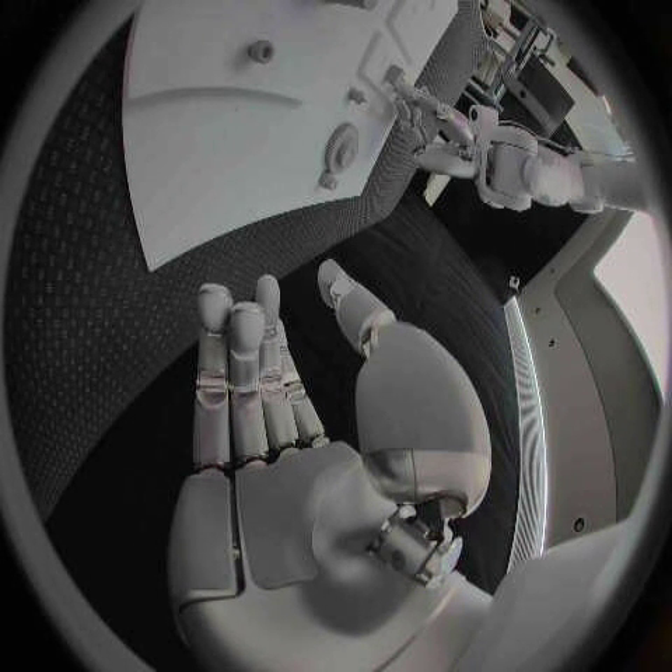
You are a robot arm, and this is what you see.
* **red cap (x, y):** Not visible.
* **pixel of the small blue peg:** Not in frame.
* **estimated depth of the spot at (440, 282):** 1301 mm.
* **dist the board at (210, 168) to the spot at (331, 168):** 145 mm.
